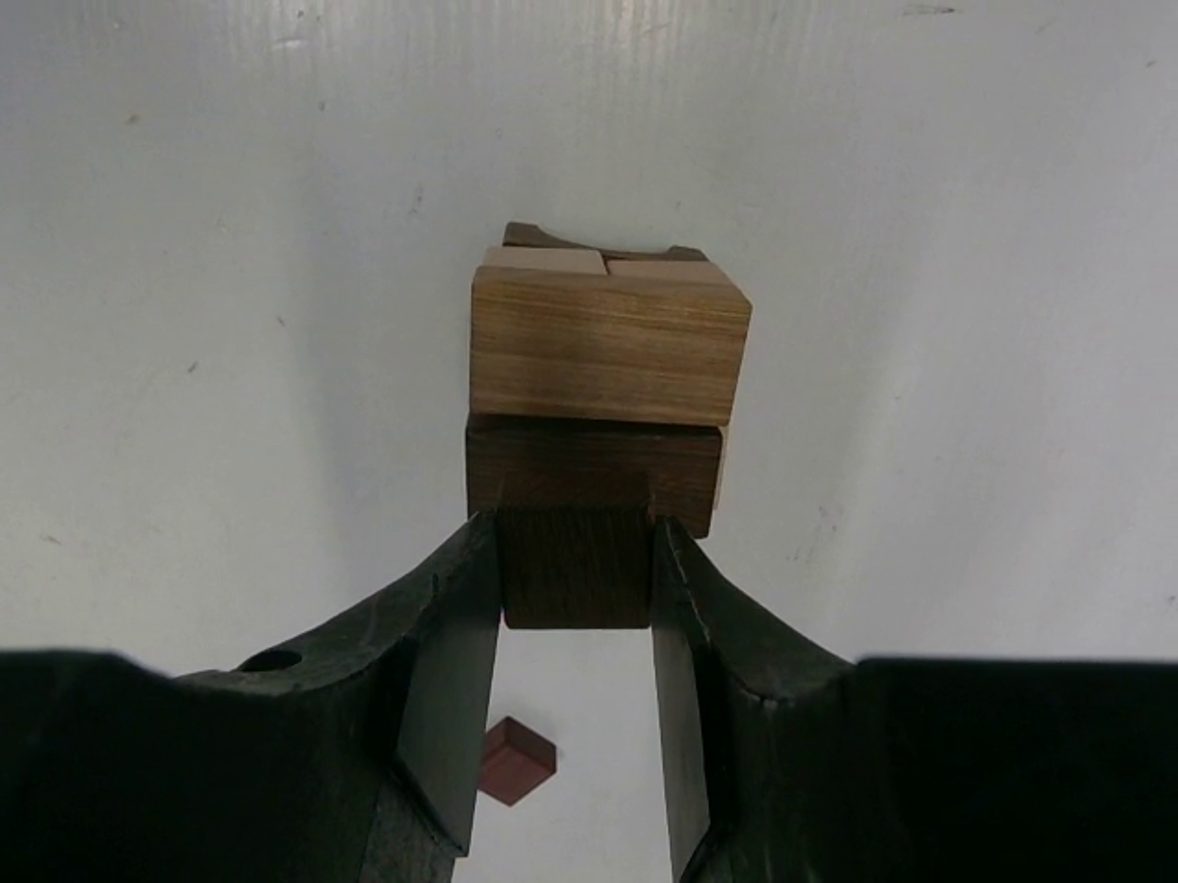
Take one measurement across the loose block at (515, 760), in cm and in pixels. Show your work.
Physical span: about 3.3 cm
Edges: (494, 797), (534, 730)
Apparent span = sqrt((534 - 494)^2 + (797 - 730)^2) = 78 px
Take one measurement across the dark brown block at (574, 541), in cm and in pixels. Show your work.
Physical span: about 3.3 cm
Edges: (574, 471), (574, 628)
Apparent span = 628 - 471 = 157 px
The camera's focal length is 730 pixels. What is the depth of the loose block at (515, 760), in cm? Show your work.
Distance = focal length * physical span / apparent span = 730 * 3.3 / 78 = 30.9 cm
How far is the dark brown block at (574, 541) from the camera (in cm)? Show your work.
Distance = focal length * physical span / apparent span = 730 * 3.3 / 157 = 15.3 cm
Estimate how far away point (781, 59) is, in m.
0.200
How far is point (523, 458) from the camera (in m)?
0.163
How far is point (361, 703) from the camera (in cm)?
6.4
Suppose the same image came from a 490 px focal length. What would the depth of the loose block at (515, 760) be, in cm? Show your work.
Distance = focal length * physical span / apparent span = 490 * 3.3 / 78 = 20.7 cm
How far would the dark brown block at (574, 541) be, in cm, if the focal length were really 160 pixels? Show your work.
Distance = focal length * physical span / apparent span = 160 * 3.3 / 157 = 3.4 cm
